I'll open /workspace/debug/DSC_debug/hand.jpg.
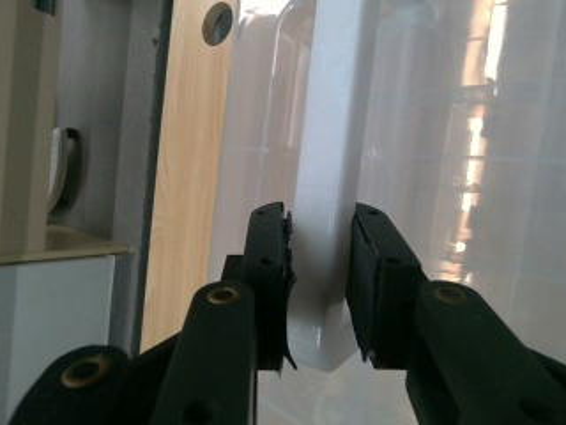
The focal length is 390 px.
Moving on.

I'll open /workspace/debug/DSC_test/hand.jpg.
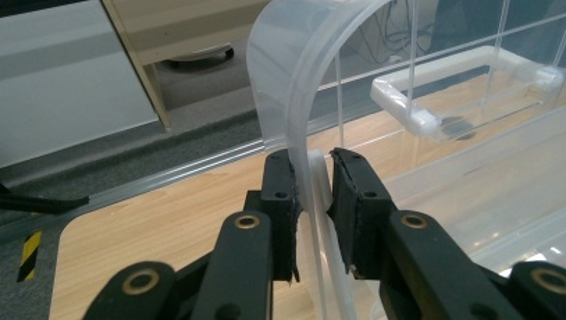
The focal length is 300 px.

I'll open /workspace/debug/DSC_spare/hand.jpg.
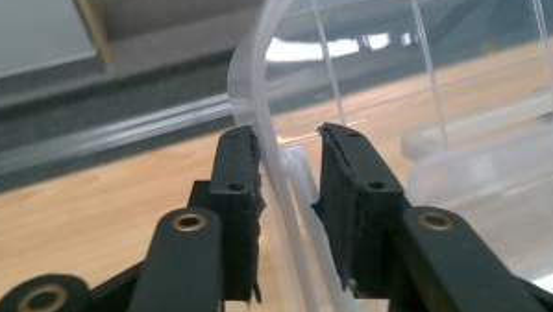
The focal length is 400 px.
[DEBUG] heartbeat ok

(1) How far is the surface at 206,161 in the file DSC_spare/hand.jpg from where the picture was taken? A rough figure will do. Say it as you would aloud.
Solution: Thirty-five centimetres
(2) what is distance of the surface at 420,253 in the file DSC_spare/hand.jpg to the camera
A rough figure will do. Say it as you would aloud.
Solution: Seven centimetres
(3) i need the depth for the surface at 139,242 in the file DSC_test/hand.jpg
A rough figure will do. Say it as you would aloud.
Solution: Thirty-five centimetres
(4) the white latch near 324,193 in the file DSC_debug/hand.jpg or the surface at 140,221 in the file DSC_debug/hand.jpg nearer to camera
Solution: The white latch near 324,193 in the file DSC_debug/hand.jpg
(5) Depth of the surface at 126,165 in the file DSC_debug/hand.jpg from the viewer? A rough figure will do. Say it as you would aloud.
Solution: One hundred fifty-five centimetres
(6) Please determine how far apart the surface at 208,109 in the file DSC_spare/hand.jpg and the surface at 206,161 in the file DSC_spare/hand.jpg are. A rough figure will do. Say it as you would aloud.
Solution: Eighty-seven centimetres
